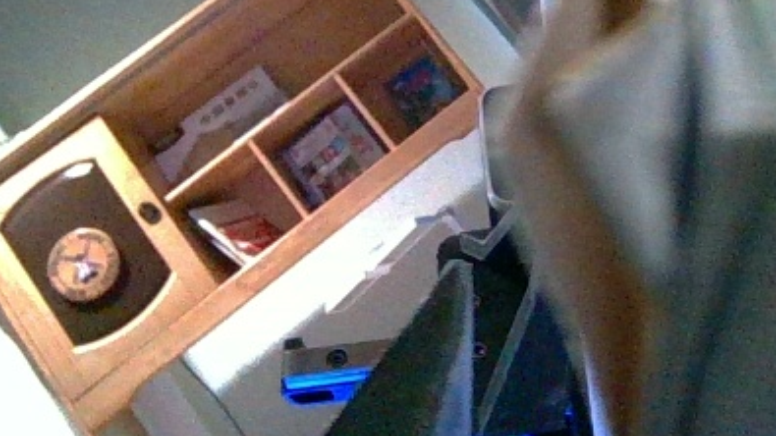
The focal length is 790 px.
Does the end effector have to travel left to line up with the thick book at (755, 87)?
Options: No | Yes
No
